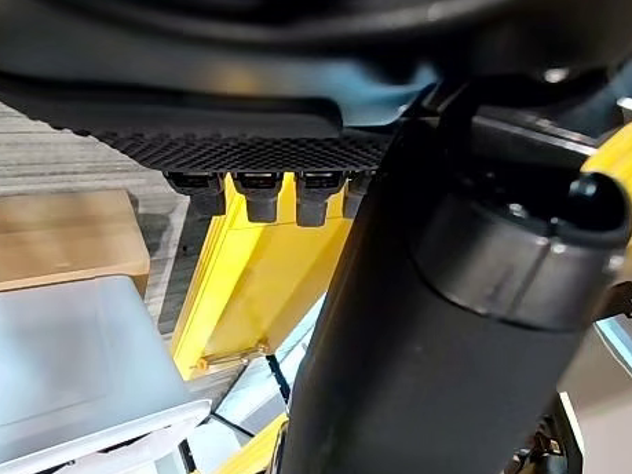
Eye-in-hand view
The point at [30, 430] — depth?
55.3 cm
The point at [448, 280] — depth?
5.9 cm
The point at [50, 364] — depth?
62.4 cm
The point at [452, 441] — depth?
7.0 cm
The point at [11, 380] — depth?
58.6 cm
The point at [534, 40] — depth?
5.0 cm
